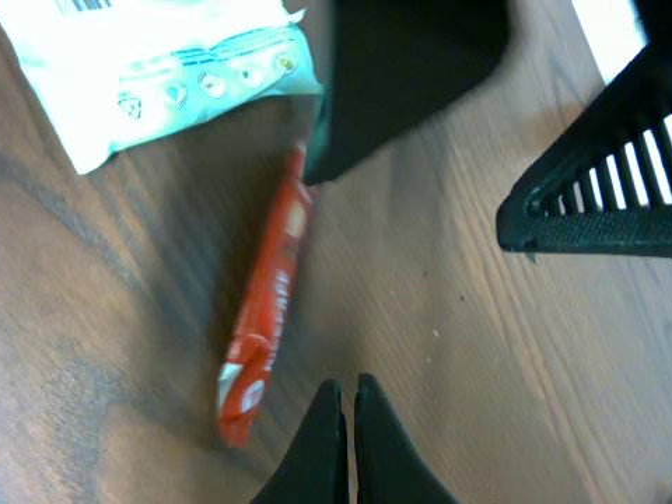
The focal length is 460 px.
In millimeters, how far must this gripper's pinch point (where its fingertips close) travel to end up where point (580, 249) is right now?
75

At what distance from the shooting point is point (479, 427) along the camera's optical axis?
301mm

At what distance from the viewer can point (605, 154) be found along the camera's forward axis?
11.8cm

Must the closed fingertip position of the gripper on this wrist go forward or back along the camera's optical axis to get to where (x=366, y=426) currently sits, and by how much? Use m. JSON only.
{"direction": "back", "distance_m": 0.023}

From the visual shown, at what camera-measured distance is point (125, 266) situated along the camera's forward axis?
18.7 centimetres

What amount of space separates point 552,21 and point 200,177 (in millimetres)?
415

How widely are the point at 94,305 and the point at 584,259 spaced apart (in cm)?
40.7

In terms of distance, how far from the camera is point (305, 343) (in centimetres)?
23.2

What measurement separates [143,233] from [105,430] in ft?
0.26

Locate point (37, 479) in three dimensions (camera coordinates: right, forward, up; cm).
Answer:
(-10.6, 16.0, -8.0)

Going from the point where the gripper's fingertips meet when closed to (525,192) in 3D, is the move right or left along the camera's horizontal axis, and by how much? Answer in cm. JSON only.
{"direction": "right", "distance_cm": 5.6}

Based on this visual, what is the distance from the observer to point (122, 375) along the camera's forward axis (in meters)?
0.18

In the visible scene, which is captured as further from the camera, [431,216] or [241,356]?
[431,216]

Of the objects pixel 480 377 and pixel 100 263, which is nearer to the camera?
pixel 100 263

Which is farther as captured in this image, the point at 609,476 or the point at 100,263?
the point at 609,476

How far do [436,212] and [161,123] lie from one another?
0.18m

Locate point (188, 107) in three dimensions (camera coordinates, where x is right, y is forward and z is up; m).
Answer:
(-0.062, 0.189, 0.061)

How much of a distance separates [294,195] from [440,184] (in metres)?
0.12

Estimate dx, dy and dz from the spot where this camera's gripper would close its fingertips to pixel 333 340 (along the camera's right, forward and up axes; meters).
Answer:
(-0.001, 0.147, -0.013)

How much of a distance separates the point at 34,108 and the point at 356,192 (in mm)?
159

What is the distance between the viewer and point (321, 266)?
24.4 cm

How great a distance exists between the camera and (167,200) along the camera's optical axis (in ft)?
0.66

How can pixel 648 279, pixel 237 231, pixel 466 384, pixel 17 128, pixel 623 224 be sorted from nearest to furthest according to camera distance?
pixel 623 224 < pixel 17 128 < pixel 237 231 < pixel 466 384 < pixel 648 279

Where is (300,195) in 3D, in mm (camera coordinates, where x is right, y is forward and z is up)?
(-19, 239, 30)

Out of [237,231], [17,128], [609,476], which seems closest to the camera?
[17,128]

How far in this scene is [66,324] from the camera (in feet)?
0.56

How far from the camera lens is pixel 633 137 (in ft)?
0.37
